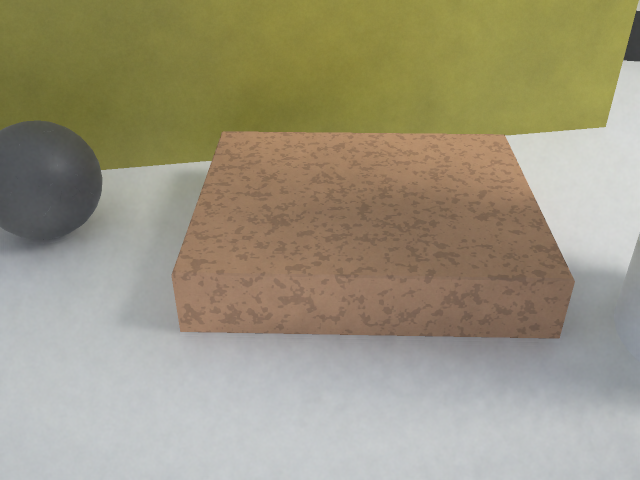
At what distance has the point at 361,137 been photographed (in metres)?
0.351

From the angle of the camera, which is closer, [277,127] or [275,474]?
[275,474]

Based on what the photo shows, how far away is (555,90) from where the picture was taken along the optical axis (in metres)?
0.413

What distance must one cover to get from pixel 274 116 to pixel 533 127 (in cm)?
16.8

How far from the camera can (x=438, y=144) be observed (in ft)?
1.129

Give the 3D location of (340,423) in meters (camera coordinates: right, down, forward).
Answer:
(0.007, 0.064, 0.230)

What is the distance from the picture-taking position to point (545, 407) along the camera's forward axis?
23.6cm

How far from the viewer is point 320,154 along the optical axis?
1.099 feet

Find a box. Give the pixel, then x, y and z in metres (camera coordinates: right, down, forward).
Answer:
(369,239), at (0.020, 0.000, 0.271)

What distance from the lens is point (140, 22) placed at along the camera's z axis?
0.344 meters

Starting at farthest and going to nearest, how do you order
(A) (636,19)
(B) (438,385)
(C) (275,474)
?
1. (A) (636,19)
2. (B) (438,385)
3. (C) (275,474)

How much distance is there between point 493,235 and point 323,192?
0.079m

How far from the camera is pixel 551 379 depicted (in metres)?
0.248

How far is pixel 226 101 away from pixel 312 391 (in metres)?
0.197

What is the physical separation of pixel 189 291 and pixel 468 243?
0.113m

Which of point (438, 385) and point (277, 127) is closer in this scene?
point (438, 385)

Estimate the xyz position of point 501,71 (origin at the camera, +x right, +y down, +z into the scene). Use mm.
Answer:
(110, -102, 399)

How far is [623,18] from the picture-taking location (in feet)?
1.293
